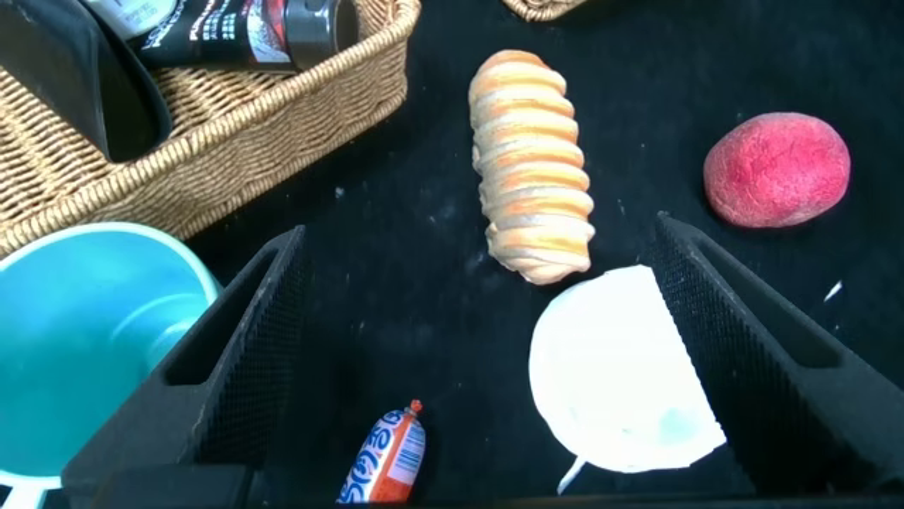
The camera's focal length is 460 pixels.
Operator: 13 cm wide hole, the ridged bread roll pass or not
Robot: Yes.
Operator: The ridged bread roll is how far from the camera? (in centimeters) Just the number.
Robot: 24
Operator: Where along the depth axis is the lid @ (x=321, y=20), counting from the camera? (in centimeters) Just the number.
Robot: 24
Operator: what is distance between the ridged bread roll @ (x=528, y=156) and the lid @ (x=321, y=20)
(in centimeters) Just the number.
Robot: 13
